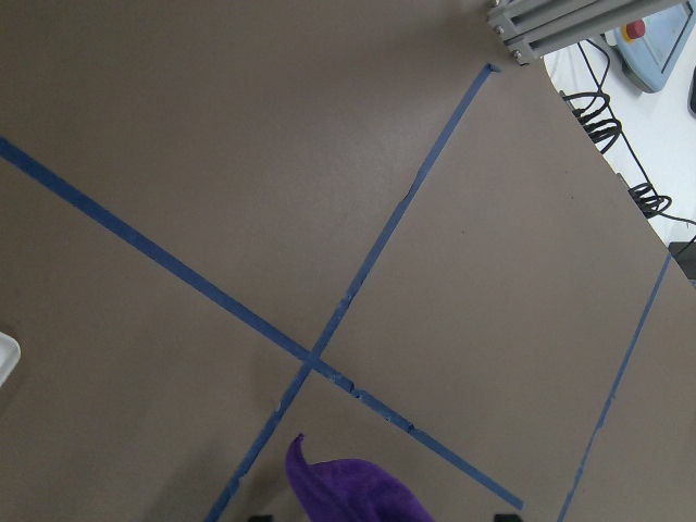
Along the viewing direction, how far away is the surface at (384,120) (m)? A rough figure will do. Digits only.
0.45
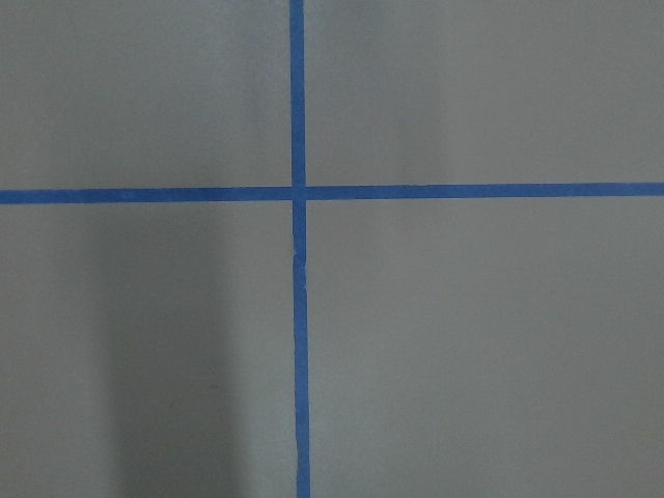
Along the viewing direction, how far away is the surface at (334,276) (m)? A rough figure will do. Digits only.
0.35
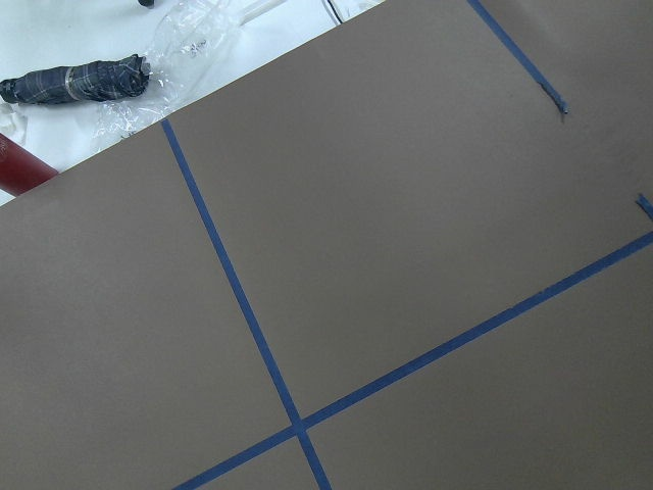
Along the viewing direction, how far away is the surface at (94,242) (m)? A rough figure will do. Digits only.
0.55
